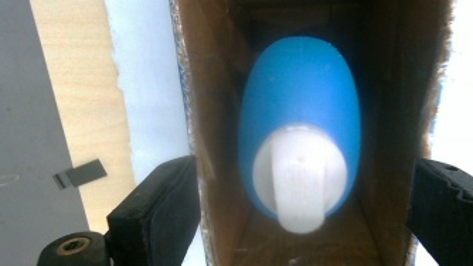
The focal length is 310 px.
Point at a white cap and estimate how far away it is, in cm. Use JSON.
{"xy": [299, 164], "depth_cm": 9.8}
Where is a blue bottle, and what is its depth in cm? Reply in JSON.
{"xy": [299, 128], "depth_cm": 10.5}
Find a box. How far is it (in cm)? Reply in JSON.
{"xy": [383, 23], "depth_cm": 17.8}
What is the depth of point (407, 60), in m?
0.14
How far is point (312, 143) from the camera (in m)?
0.10
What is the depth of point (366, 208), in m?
0.20
